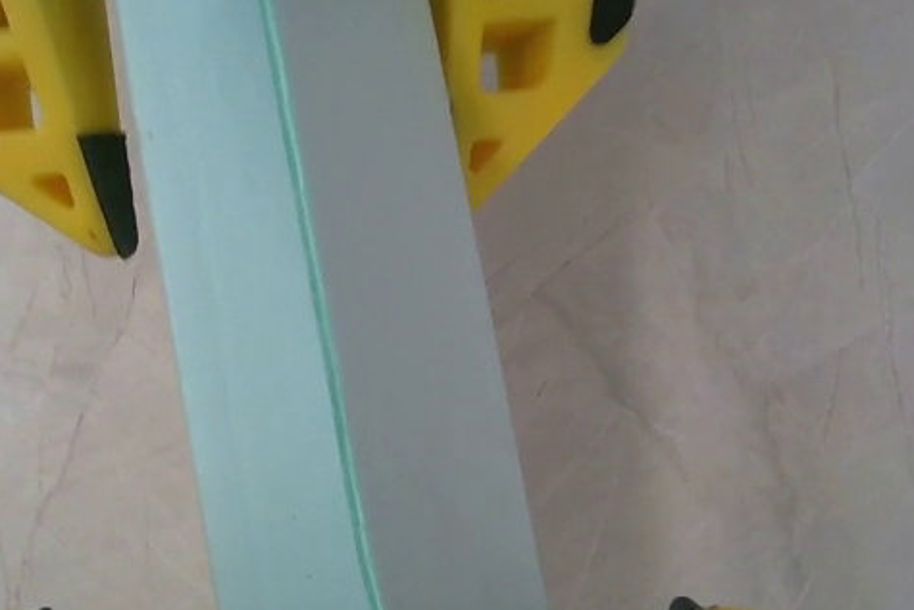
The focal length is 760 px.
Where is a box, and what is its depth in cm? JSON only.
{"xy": [324, 387], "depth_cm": 8.5}
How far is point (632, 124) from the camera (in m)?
0.209
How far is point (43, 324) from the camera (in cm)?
19.1
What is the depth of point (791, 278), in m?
0.210
